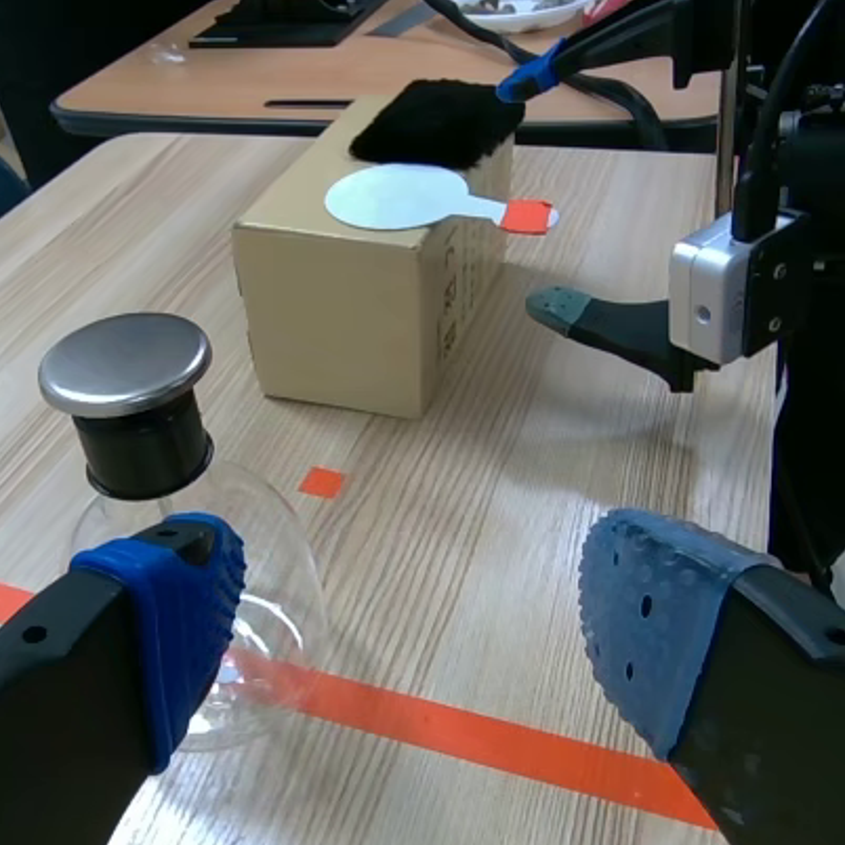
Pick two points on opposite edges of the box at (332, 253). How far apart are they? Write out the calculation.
Physical size: about 13.0 cm
Edges: (267, 190), (446, 364)
Size in the image = sqrt((446 - 267)^2 + (364 - 190)^2) = 250 px
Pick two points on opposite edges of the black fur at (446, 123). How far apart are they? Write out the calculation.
Physical size: about 7.5 cm
Edges: (375, 118), (513, 129)
Size in the image = sqrt((513 - 375)^2 + (129 - 118)^2) = 138 px
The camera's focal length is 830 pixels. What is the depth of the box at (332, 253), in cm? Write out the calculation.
Distance = focal length * physical size / size in the image = 830 * 13.0 / 250 = 43.2 cm
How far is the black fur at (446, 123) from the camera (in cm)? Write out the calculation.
Distance = focal length * physical size / size in the image = 830 * 7.5 / 138 = 45.1 cm
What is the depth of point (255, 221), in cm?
40.0
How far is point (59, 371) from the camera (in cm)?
23.3
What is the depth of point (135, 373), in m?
0.23
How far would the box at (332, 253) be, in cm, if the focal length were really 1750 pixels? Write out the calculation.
Distance = focal length * physical size / size in the image = 1750 * 13.0 / 250 = 91.0 cm
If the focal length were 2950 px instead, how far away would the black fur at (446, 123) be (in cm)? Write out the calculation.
Distance = focal length * physical size / size in the image = 2950 * 7.5 / 138 = 160.3 cm
